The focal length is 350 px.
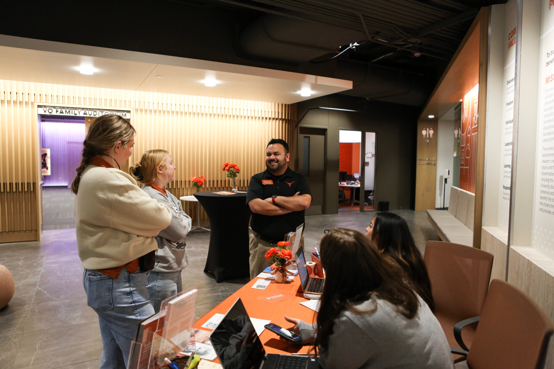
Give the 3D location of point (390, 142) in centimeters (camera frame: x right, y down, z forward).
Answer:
(371, -137, 1153)

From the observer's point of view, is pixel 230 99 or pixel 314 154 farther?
pixel 314 154

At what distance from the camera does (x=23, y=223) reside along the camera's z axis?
661 centimetres

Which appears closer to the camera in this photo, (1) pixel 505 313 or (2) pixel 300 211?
(1) pixel 505 313

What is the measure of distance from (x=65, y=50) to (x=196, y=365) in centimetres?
490

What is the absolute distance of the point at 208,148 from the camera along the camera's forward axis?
8328 millimetres

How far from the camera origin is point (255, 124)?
29.1 feet

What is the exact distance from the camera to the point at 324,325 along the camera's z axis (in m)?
1.20

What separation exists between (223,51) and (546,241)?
5.67m

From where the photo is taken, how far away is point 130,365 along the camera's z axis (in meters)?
1.02

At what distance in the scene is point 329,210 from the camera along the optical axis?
10.3 metres

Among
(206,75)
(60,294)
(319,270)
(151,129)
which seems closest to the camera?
(319,270)

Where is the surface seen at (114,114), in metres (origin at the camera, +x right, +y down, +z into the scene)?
(-0.69, -0.30, 1.49)

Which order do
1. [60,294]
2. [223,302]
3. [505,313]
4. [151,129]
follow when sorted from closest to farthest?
[505,313], [223,302], [60,294], [151,129]

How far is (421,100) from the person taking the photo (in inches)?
403

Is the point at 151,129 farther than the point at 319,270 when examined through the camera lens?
Yes

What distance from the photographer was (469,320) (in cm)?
213

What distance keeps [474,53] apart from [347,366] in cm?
470

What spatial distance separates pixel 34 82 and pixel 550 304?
7943 mm

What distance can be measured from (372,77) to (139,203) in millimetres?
8136

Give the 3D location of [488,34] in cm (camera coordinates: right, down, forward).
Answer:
(198, -140, 329)

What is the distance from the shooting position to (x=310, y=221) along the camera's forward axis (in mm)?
9102

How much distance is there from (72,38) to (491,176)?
5806mm
